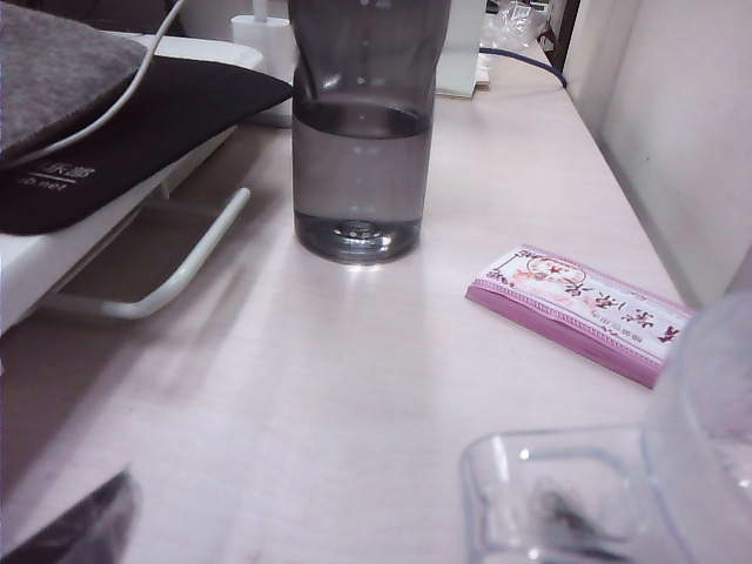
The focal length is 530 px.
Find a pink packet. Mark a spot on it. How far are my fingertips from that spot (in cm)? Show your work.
Where the fingertips would meet: pixel (333, 497), depth ≈ 9.5 cm
Pink packet: pixel (578, 311), depth ≈ 24.1 cm
Ahead = object depth - fingertip depth = 24.1 - 9.5 = 14.6 cm
Right of the fingertips ≈ 9.6 cm
Down from the fingertips ≈ -2.5 cm
Distance = √(ahead² + right² + down²) = √(14.6² + 9.6² + (-2.5)²) = 17.7 cm
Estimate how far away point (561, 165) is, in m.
0.414
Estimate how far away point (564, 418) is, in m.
0.202
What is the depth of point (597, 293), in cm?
25.5
